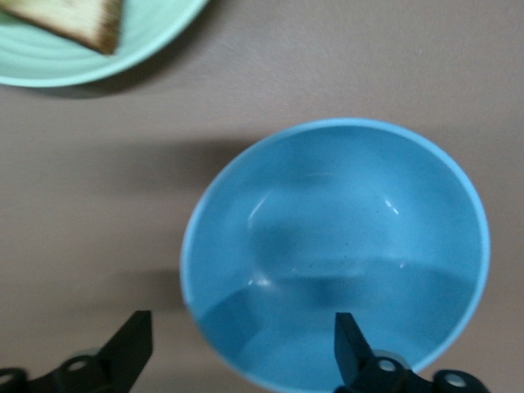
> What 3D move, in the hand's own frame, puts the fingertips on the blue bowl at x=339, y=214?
right: 0.052 m, up: 0.053 m and forward: 0.017 m
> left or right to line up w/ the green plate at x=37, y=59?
left
